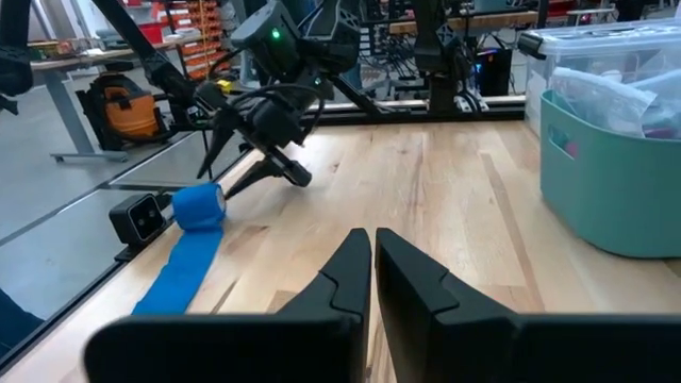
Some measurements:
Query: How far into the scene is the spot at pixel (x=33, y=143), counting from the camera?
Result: 334.5 cm
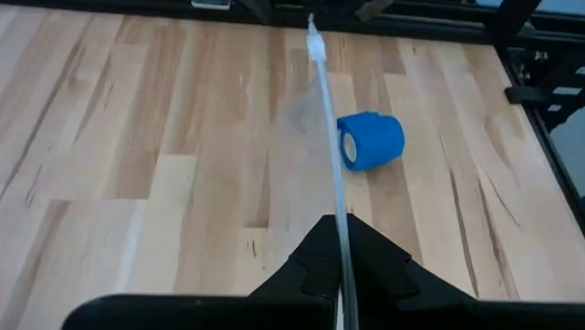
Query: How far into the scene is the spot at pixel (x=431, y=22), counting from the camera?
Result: 49.9 cm
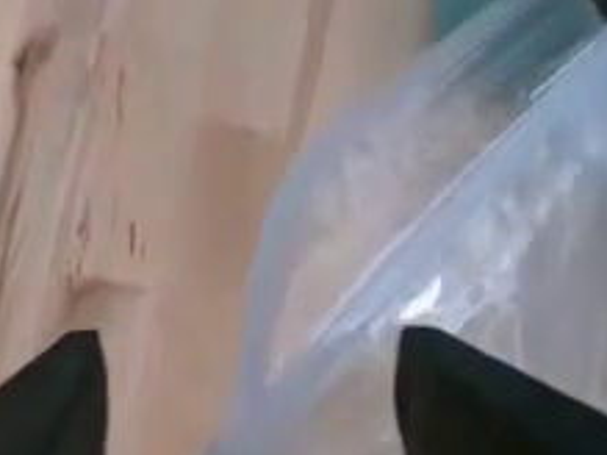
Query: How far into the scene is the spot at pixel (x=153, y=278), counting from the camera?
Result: 39.4 cm
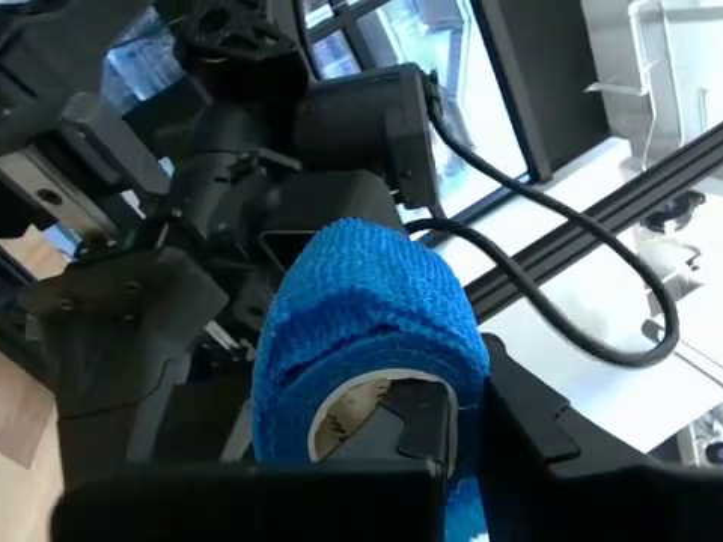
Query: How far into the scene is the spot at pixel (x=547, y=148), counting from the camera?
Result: 260.7 cm
